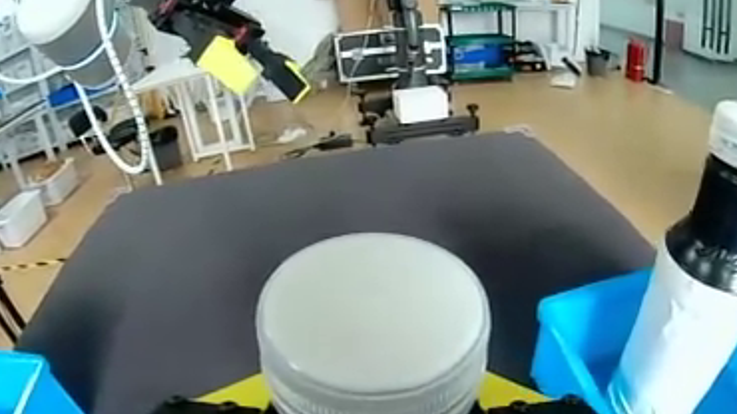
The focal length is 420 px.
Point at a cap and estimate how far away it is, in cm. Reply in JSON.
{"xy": [373, 395], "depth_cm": 6.3}
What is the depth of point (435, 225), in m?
0.444
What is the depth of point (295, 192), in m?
0.532
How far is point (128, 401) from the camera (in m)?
0.260
